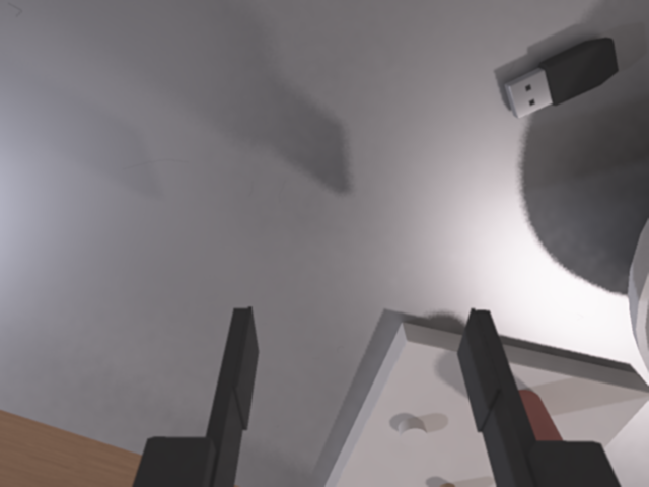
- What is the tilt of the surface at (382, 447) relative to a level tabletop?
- ~0°
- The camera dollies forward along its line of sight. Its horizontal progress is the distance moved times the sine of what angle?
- ~30°
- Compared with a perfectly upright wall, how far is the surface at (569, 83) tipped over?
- ~90°
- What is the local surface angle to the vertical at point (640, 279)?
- ~17°
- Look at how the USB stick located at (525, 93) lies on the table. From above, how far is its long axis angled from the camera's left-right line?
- ~26°
